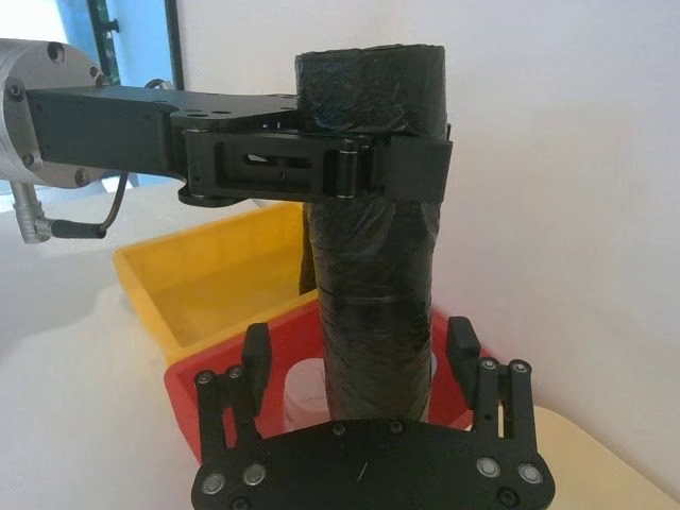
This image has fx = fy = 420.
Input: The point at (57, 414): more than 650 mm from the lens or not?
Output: No.
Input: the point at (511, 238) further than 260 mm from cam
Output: Yes.
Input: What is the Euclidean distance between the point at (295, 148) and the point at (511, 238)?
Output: About 268 mm.
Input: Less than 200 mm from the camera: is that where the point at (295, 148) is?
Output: Yes.
